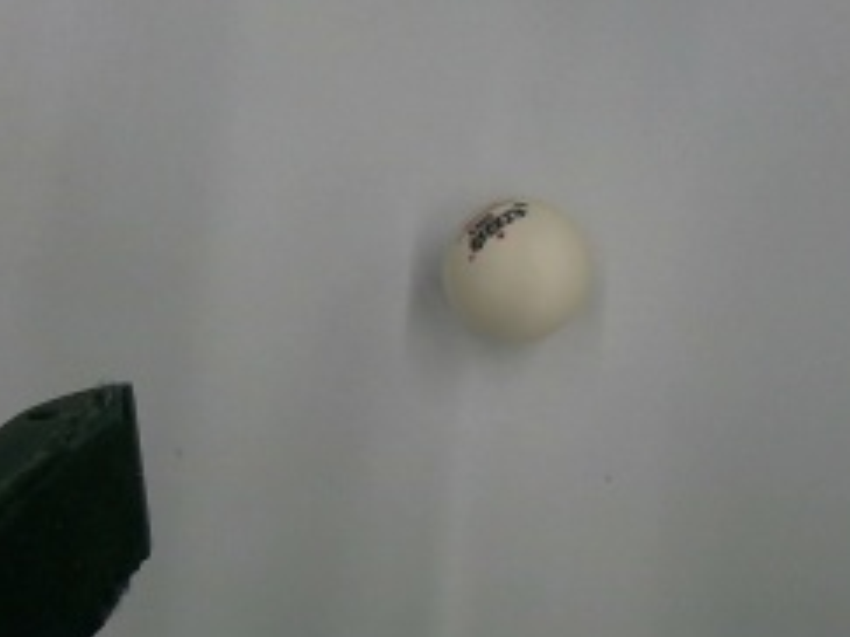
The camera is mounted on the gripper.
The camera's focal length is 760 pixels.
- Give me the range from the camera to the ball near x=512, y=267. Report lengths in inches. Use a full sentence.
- Seen from the camera, the ball near x=512, y=267 lies at a depth of 7.6 inches.
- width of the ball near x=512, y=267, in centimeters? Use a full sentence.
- The ball near x=512, y=267 is roughly 3.7 centimeters across.
